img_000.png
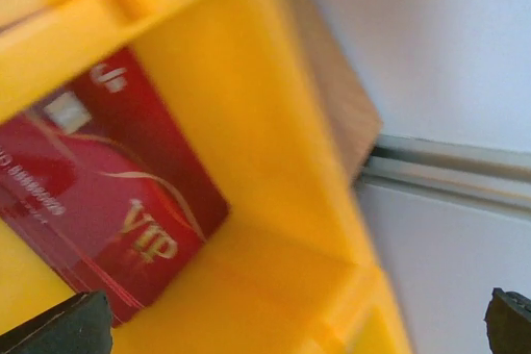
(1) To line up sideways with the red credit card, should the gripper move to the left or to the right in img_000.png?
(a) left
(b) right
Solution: (a)
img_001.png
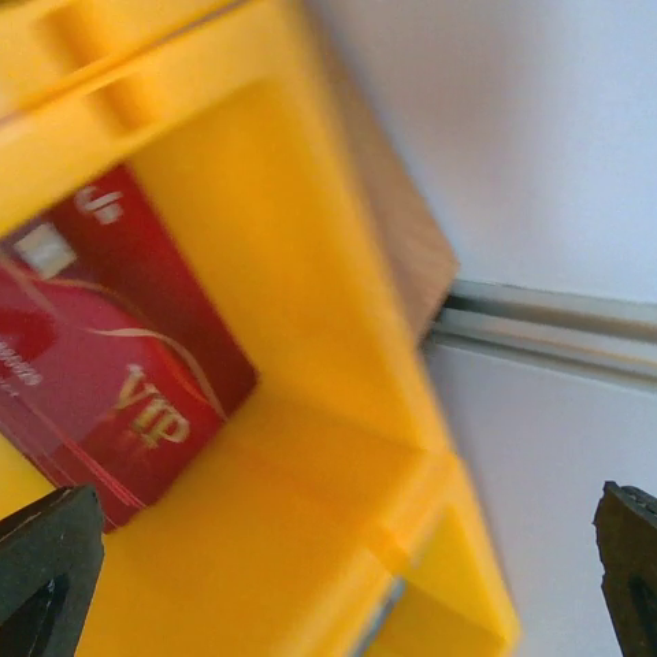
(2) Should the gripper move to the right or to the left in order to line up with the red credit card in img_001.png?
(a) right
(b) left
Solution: (b)
